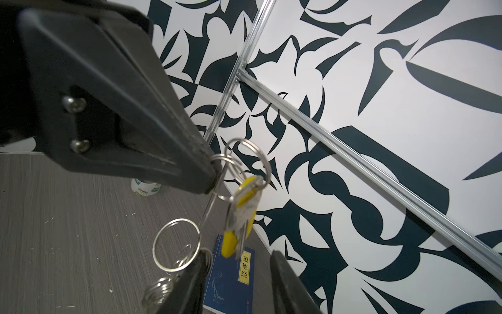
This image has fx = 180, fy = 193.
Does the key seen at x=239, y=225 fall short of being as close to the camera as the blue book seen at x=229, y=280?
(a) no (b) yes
(a) no
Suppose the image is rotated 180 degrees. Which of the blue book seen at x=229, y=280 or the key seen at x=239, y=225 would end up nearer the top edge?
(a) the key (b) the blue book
(b) the blue book
